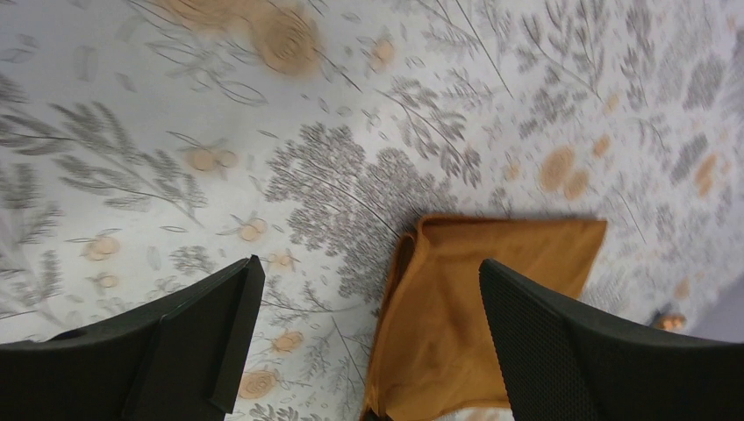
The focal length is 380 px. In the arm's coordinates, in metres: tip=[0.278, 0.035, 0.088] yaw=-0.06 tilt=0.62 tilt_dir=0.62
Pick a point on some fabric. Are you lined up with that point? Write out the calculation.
Fabric: pixel (435, 372)
Spot straight below the gripper: (302, 188)
Error right in the image ≈ 0.111 m
Error up in the image ≈ -0.212 m
Image right, in the arm's axes = (cos(yaw), sin(yaw)) = (cos(-0.06), sin(-0.06)) = (0.998, -0.060)
Image up, in the arm's axes = (-sin(yaw), cos(yaw)) = (0.060, 0.998)
Move = error right × image right + error up × image up = 0.111 × (0.998, -0.060) + (-0.212) × (0.060, 0.998) = (0.098, -0.218) m
Target = tip + move = (0.278, 0.035) + (0.098, -0.218) = (0.376, -0.183) m
Length of the move = √(0.098² + (-0.218)²) = 0.239 m
Lined up (within 0.02 m)? 0.239 ≥ 0.02, so no
